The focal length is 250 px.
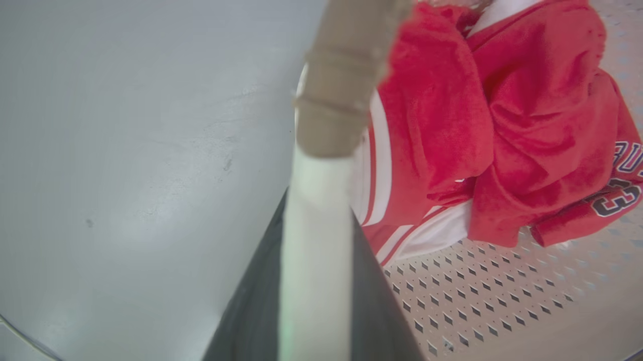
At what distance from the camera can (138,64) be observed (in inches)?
11.46

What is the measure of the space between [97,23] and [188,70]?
0.371 ft

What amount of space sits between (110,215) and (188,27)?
0.283m

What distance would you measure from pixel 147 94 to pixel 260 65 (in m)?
0.147

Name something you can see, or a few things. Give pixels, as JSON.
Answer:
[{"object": "white side handle", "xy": [313, 259]}]

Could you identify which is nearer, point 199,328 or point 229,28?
point 229,28

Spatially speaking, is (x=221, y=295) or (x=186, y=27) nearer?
(x=186, y=27)

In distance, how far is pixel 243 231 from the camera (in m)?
0.387

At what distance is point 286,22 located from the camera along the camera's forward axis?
0.302 meters

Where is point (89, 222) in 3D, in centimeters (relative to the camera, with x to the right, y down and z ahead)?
(-33.6, 7.2, 34.2)

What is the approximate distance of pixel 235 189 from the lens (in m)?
0.362

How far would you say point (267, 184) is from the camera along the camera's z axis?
1.215ft

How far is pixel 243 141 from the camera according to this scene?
1.116 ft

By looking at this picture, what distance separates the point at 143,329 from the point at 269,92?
465 millimetres

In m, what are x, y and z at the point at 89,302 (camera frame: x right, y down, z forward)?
(-0.384, 0.215, 0.384)

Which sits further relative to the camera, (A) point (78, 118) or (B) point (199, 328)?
(B) point (199, 328)

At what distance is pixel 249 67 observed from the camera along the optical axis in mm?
312

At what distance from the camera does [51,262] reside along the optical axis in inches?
13.93
